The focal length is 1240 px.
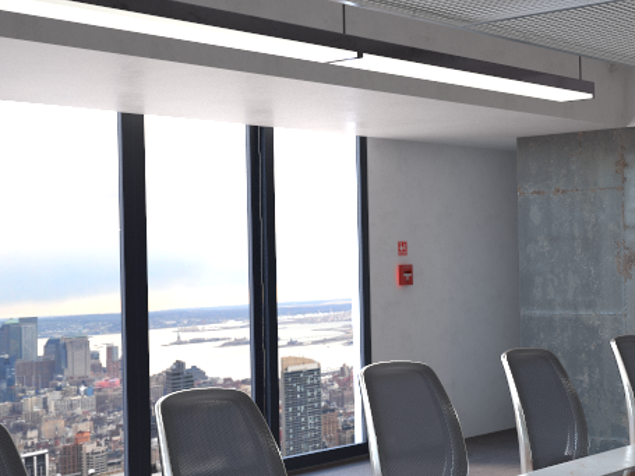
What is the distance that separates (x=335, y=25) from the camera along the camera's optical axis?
686 cm

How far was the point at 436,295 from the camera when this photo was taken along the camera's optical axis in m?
10.5

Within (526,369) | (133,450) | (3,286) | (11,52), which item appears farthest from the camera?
(133,450)

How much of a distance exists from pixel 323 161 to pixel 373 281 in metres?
1.08

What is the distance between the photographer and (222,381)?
8815 millimetres

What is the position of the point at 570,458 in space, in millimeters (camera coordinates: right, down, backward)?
(1109, 970, -5360)

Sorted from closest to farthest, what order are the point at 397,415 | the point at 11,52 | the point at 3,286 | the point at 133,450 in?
1. the point at 397,415
2. the point at 11,52
3. the point at 3,286
4. the point at 133,450

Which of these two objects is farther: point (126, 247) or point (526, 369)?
point (126, 247)

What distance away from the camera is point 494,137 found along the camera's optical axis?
9904mm

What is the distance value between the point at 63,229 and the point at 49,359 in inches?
31.9

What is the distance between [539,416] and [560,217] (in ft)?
15.2

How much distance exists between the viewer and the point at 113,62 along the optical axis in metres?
6.00

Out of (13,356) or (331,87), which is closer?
(331,87)

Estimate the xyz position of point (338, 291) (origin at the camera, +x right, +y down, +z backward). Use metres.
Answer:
(0.17, 0.41, -9.64)

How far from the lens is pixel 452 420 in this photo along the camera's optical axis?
4905mm

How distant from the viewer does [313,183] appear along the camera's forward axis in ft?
31.1

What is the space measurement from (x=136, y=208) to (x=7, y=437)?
4860mm

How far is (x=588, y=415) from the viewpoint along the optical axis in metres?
9.47

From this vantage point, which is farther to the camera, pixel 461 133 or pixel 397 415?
pixel 461 133

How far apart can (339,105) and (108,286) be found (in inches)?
75.2

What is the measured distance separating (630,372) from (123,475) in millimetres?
3685

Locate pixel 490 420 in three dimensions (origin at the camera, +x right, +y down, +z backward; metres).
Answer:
(1.56, 1.64, -11.03)

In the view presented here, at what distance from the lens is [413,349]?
33.6ft
